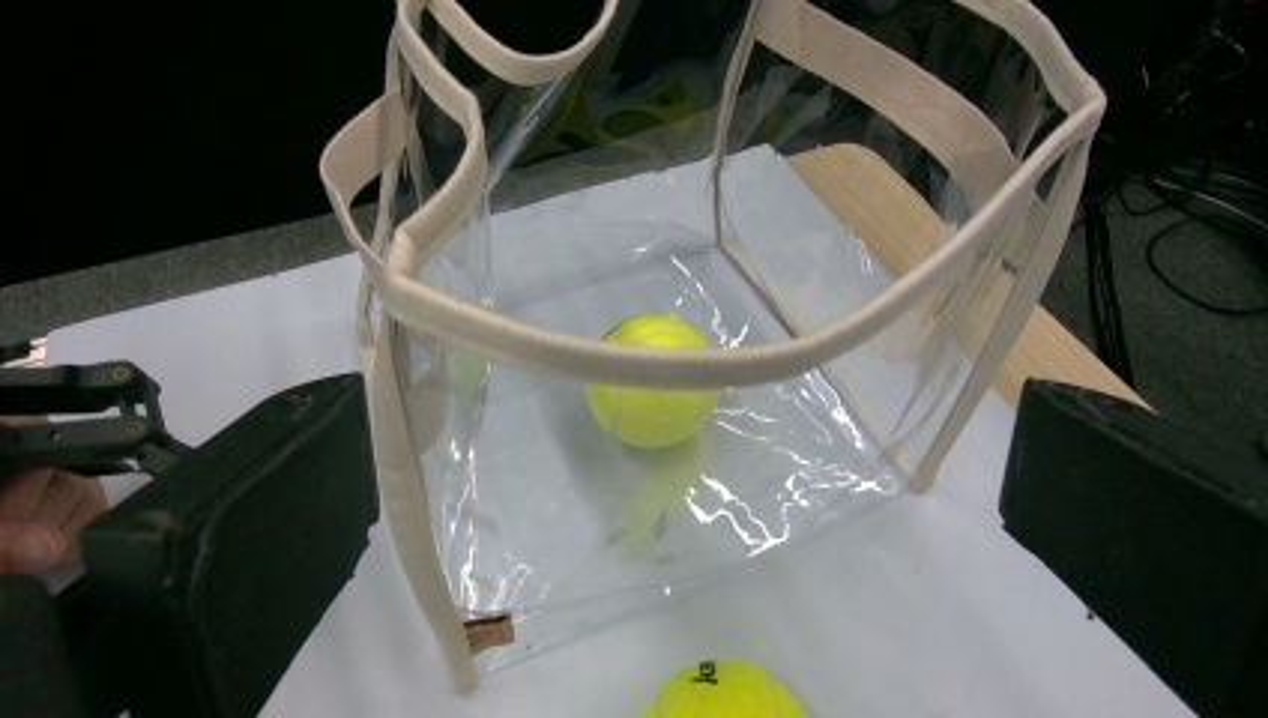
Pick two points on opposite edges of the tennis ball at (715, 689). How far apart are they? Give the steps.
Physical size ≈ 4.5 cm
Endpoints: (662, 689), (788, 689)
Apparent size = 788 - 662 = 126 px
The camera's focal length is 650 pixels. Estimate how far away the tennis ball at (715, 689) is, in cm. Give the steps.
Distance = focal length · physical size / apparent size = 650 · 4.5 / 126 = 23.2 cm
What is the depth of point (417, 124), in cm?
24.2
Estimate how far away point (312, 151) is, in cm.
116.9
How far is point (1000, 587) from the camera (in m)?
0.30
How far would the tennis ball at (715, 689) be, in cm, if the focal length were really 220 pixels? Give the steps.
Distance = focal length · physical size / apparent size = 220 · 4.5 / 126 = 7.9 cm
